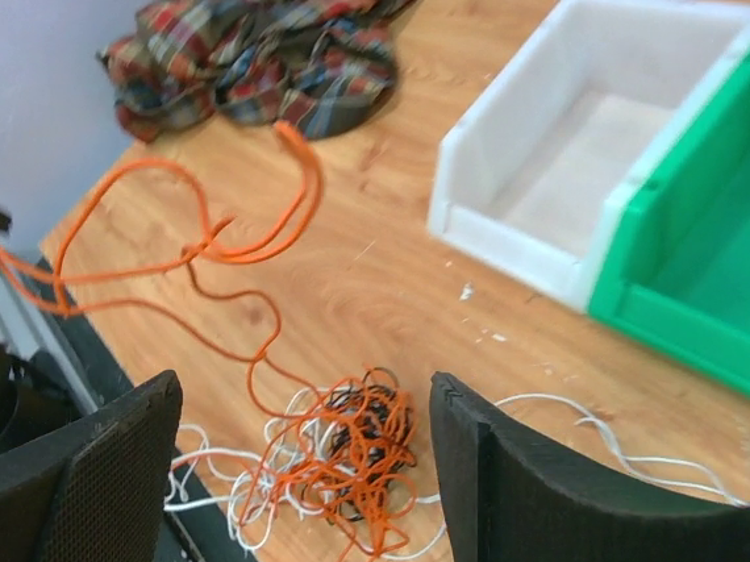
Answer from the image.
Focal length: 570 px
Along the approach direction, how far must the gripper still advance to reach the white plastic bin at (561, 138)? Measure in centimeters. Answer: 28.0
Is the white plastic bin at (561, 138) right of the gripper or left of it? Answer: right
